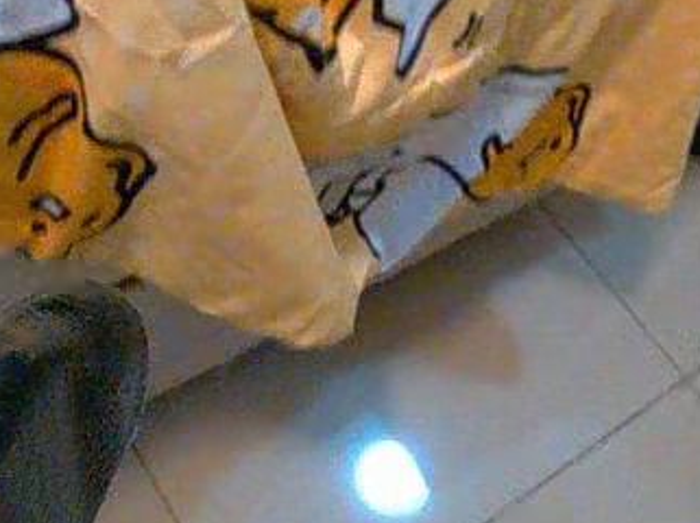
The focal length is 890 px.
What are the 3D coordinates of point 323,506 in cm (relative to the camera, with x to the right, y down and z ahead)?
(-2.4, 21.8, 79.1)

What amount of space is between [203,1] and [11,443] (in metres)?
0.286

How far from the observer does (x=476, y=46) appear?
487 millimetres

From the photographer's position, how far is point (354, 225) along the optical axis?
59.7cm

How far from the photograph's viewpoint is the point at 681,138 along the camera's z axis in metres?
0.696

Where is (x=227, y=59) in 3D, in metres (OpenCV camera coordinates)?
(-0.049, -0.080, 0.351)

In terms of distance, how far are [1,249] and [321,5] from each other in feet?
0.607

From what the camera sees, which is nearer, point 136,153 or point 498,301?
point 136,153

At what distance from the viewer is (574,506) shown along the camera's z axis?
0.842 metres

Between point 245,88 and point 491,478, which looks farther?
point 491,478

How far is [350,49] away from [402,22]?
0.033 m

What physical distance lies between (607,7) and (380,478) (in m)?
0.457

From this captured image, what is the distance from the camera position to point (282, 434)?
81.1 cm

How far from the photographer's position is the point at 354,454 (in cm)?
81.7

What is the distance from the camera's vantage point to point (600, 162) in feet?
2.356

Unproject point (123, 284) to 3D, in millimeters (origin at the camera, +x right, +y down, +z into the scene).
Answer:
(-135, 13, 528)

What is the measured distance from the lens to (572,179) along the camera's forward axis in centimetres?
73.4

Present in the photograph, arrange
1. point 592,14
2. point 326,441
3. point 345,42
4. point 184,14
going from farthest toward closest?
point 326,441 > point 592,14 > point 345,42 > point 184,14

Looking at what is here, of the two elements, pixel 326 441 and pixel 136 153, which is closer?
pixel 136 153

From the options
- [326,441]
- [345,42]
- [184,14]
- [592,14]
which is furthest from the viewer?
[326,441]

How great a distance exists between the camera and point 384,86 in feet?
1.441

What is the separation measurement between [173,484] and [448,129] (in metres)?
0.406

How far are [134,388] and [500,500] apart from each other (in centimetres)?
77.3
